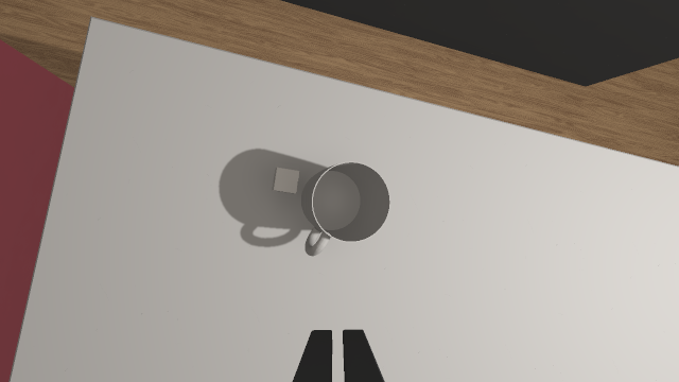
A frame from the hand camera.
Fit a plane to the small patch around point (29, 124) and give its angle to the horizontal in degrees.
90
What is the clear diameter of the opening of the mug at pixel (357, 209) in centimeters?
8
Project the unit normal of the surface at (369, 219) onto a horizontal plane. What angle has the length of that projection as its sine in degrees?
88
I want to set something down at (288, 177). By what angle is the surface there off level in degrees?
0
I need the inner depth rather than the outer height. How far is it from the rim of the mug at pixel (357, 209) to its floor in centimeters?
10
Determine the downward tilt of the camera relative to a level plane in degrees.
78
